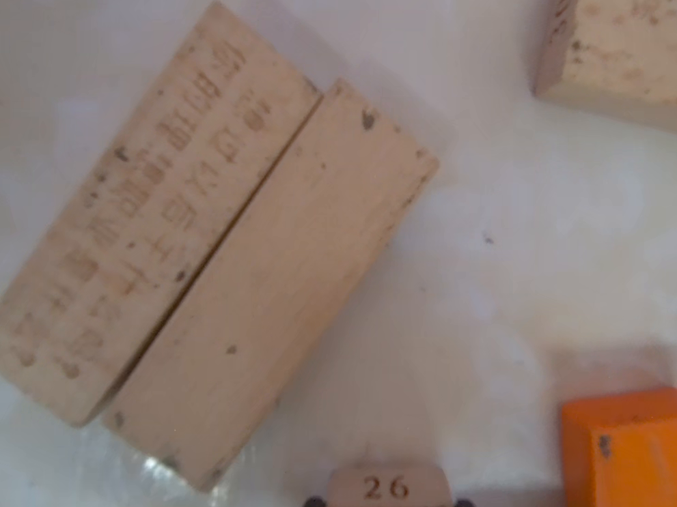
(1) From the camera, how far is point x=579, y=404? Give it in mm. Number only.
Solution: 99
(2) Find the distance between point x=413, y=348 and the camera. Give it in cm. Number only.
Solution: 10.3
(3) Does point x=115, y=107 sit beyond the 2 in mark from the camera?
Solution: Yes
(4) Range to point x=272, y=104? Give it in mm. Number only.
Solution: 88
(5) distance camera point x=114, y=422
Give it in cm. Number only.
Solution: 9.3
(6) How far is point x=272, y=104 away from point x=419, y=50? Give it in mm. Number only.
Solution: 35
